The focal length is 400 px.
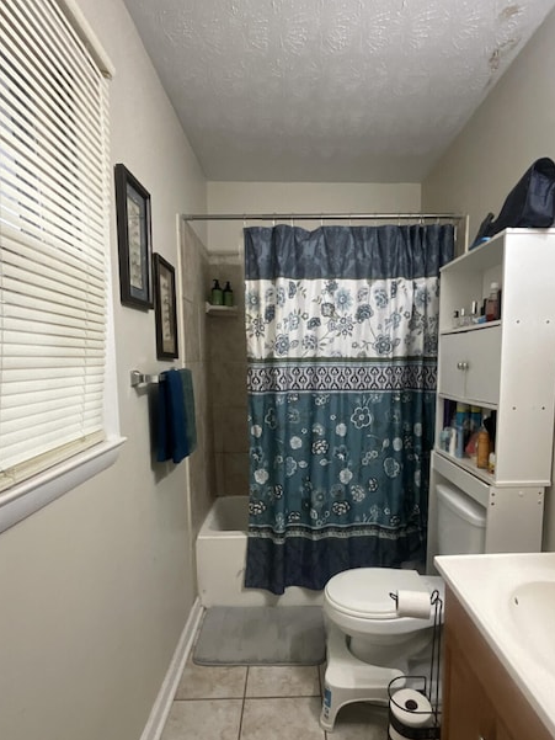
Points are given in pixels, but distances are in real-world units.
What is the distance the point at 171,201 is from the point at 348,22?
93 centimetres

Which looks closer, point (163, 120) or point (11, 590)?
point (11, 590)

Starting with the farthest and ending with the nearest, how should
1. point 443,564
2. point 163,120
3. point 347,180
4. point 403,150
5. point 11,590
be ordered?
point 347,180 > point 403,150 > point 163,120 > point 443,564 > point 11,590

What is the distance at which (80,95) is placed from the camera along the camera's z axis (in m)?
1.05

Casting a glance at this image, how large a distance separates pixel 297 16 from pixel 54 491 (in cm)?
154

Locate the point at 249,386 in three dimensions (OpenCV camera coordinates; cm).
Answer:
(-14, 10, 205)

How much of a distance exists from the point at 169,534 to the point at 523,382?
4.77ft

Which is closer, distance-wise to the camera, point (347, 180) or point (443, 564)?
point (443, 564)

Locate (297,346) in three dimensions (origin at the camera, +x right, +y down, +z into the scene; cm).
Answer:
(11, -10, 204)

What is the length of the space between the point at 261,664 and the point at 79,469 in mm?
1339

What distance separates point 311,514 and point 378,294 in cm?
116

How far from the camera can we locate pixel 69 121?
3.29 ft

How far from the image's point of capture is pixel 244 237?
2084 mm

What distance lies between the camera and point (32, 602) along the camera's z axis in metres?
0.78

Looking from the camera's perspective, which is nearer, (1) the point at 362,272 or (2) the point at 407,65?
(2) the point at 407,65

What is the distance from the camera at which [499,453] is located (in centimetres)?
124

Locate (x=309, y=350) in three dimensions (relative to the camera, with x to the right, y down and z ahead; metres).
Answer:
(0.17, -0.08, 2.04)

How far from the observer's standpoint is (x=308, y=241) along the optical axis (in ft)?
6.73

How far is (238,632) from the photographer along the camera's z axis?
6.10 ft

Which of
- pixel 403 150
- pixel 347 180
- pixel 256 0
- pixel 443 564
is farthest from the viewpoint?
pixel 347 180

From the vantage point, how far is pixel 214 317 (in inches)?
109

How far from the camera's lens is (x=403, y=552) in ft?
6.64

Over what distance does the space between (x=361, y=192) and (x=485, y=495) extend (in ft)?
6.67
